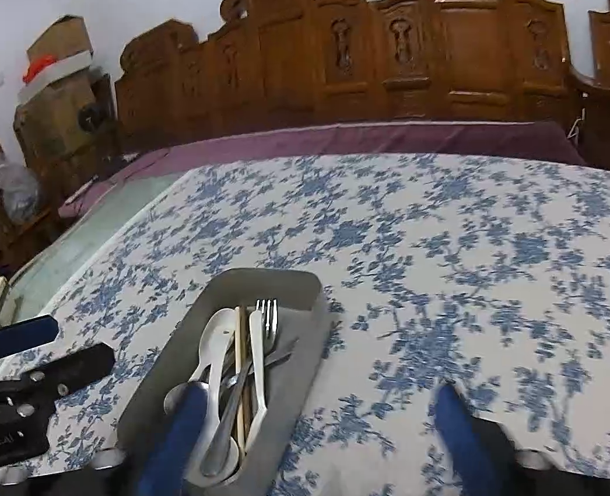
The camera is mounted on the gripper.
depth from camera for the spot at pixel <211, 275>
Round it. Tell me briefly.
46cm from the camera.
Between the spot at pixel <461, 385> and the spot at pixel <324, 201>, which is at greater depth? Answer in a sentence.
The spot at pixel <324, 201> is the more distant one.
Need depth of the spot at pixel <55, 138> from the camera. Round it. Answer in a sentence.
I'd estimate 152cm.
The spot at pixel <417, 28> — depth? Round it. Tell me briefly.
Approximately 105cm.
